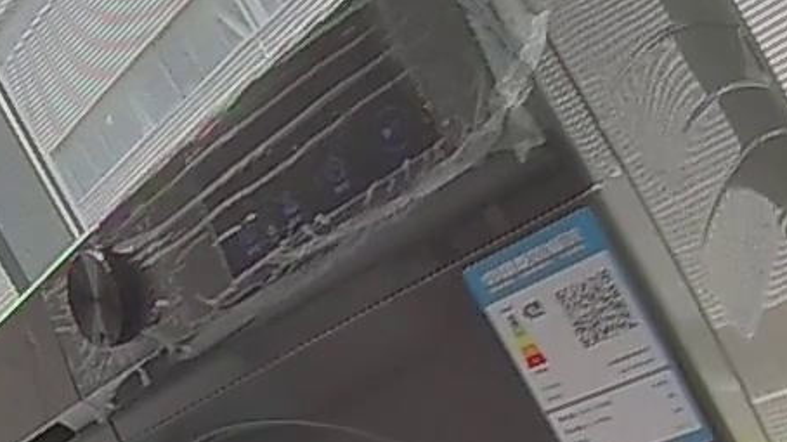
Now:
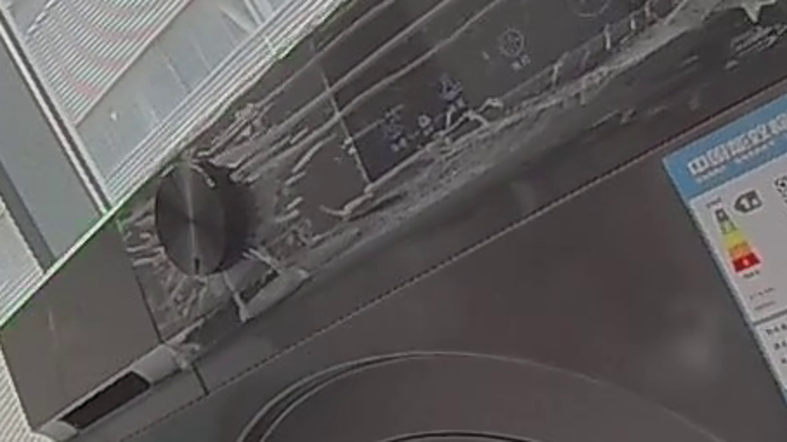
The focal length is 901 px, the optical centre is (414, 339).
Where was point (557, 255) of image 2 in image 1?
[385, 347]
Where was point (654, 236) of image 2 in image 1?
[459, 336]
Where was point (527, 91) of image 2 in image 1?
[347, 211]
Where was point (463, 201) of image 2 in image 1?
[308, 298]
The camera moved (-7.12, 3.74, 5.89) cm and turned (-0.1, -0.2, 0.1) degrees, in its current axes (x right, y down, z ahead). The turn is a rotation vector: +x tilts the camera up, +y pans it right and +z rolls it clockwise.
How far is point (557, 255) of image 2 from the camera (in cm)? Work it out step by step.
In image 1: (385, 347)
Lens distortion: small
With the camera's turn undone = (385, 347) rotated by (0.1, 0.2, -0.1) degrees = (388, 345)
Parallax in x = 388 - 557 = -169 px
Pixels from centre = 388 - 414 = -26 px
Depth = (focal length * move right - pixels from centre * move ahead) / parallax = (901 * (-7.12) - (-26) * 5.89) / (-169) = (-6415.12 - (-153.14)) / (-169) = -6261.98 / (-169) = 37.1 cm
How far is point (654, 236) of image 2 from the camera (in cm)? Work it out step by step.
In image 1: (459, 336)
Lens distortion: small
With the camera's turn undone = (459, 336) rotated by (0.1, 0.2, -0.1) degrees = (462, 334)
Parallax in x = 462 - 654 = -192 px
Pixels from centre = 462 - 414 = 48 px
Depth = (focal length * move right - pixels from centre * move ahead) / parallax = (901 * (-7.12) - 48 * 5.89) / (-192) = (-6415.12 - 282.72) / (-192) = -6697.84 / (-192) = 34.9 cm
